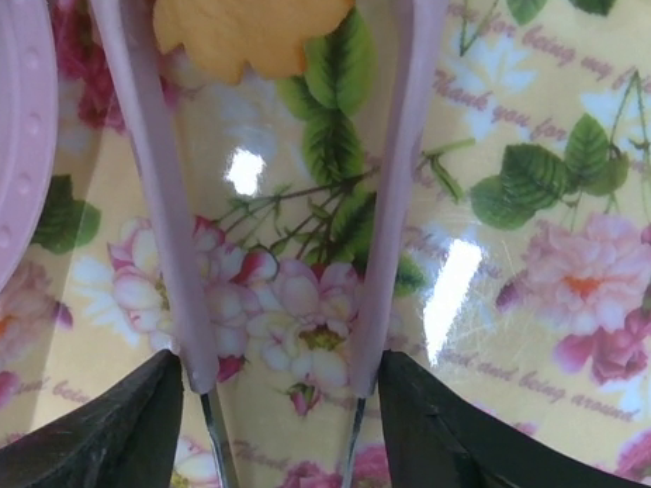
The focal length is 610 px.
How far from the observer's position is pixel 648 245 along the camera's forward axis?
0.491 feet

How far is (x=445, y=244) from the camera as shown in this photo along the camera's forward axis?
148mm

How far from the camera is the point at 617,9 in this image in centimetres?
13.9

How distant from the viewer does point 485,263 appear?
0.489ft

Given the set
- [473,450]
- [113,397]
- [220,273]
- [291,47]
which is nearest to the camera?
[473,450]

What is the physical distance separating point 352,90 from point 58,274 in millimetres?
82

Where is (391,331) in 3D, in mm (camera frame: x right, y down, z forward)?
(16, 22, 151)

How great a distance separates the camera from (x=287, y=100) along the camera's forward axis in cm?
14.0

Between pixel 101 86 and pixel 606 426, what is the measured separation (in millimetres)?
150

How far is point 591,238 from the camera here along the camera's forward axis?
0.488 feet

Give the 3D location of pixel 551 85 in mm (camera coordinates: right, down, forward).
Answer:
(51, -36, 142)

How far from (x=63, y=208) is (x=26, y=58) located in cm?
3.4

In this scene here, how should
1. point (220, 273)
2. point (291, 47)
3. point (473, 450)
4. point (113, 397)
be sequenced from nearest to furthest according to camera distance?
point (473, 450) < point (113, 397) < point (291, 47) < point (220, 273)

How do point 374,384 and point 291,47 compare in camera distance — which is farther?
point 374,384

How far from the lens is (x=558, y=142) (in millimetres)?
144

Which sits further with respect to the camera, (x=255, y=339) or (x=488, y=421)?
(x=255, y=339)

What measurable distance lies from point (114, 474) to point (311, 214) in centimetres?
7.6

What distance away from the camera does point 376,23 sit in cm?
13.8

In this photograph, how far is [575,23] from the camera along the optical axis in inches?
5.48

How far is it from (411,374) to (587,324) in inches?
2.21

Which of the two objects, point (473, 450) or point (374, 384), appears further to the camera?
point (374, 384)

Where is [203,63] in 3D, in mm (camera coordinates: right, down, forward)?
(-25, -36, 124)
